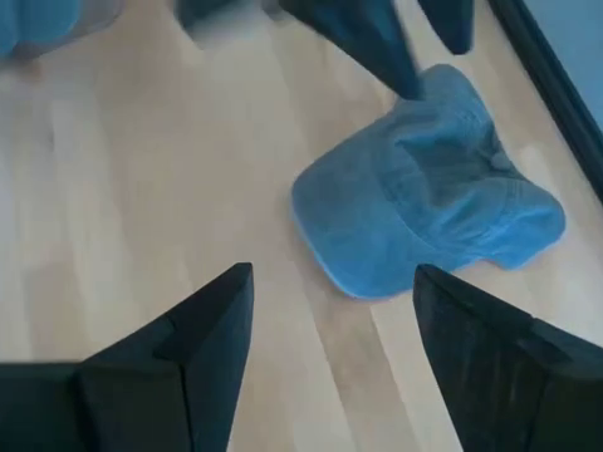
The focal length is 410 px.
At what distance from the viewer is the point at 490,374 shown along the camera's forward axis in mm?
75

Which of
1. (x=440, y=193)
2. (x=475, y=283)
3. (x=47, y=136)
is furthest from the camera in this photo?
(x=47, y=136)

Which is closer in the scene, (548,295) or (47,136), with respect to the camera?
(548,295)

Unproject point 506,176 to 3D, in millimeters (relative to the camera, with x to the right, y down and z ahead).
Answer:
(173, -42, 347)

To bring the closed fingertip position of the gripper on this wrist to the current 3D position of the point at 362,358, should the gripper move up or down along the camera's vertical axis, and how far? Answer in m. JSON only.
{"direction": "down", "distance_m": 0.090}

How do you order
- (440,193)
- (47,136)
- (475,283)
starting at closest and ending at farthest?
(440,193)
(475,283)
(47,136)

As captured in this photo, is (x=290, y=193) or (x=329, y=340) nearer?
(x=329, y=340)

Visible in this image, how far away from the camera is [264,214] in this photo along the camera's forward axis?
1.221ft

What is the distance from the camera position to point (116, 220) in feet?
1.210

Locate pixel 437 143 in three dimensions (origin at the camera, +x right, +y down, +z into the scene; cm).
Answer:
(11.4, -6.9, 34.3)

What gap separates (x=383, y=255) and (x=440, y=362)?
23.8cm

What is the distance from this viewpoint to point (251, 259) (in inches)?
14.17

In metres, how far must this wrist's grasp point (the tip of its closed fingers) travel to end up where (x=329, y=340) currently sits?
0.244

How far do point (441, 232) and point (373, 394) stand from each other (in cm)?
14.0

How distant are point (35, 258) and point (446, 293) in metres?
0.379

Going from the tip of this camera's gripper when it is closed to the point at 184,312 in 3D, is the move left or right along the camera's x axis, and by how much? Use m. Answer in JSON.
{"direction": "left", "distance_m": 0.031}

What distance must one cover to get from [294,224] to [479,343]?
295 millimetres

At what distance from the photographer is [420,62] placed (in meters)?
0.420

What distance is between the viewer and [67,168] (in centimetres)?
38.3

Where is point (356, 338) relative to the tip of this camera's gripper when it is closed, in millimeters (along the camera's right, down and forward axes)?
(37, 75, 231)

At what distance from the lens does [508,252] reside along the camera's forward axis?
0.341 meters

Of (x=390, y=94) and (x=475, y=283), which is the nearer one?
(x=475, y=283)

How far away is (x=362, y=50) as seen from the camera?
0.189 m

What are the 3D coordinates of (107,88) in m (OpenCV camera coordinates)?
(-0.197, -0.140, 0.410)

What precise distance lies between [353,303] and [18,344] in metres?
0.284

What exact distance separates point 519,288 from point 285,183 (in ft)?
0.736

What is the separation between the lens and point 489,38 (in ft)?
1.406
